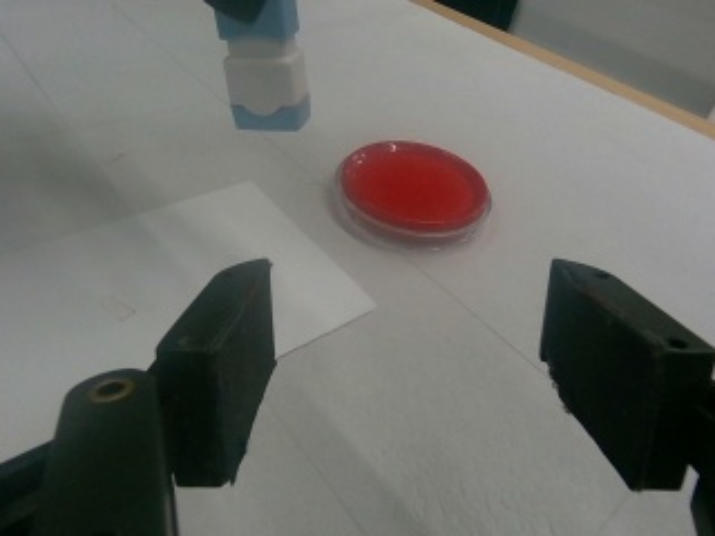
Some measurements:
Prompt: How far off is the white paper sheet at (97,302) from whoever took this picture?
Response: 186mm

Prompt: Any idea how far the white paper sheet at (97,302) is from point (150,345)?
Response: 31mm

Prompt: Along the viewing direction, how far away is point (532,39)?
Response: 1736mm

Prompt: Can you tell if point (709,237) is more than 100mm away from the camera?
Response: yes

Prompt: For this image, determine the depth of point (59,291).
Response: 188mm

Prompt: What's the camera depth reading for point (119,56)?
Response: 344mm

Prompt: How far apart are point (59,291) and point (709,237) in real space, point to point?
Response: 321mm

